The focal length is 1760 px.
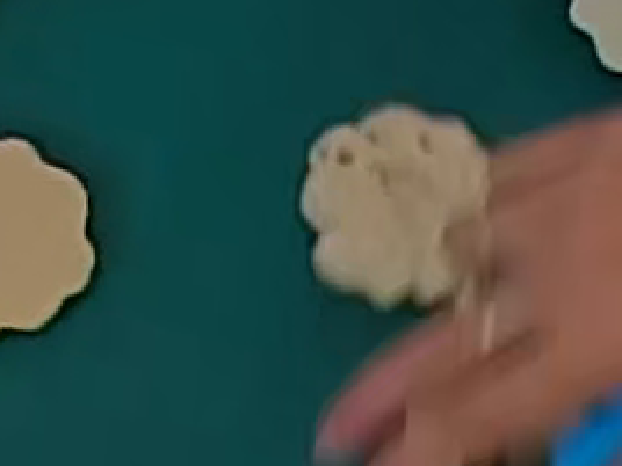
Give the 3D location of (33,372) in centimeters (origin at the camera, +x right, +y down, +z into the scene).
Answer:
(-7.5, 3.8, 48.8)

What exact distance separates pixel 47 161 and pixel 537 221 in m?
0.141

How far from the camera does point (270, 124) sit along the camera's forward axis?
507mm

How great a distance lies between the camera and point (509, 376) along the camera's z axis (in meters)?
0.441

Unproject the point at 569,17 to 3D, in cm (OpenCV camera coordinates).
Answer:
(7.6, -6.3, 51.1)

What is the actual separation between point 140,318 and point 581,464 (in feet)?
0.426

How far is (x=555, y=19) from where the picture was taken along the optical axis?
0.512 m

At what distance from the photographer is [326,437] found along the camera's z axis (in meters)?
0.477

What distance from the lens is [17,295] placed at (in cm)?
49.1

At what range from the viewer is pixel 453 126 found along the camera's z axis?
0.504 m

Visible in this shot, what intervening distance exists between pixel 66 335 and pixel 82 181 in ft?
0.142

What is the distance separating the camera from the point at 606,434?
1.447ft

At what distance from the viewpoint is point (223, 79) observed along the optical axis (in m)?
0.511

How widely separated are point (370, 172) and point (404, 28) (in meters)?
0.045

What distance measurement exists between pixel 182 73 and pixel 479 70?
0.086m

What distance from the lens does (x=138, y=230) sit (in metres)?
0.500

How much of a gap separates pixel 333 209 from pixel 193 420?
0.071 meters

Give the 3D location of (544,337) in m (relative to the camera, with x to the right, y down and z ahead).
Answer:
(0.058, 0.026, 0.436)
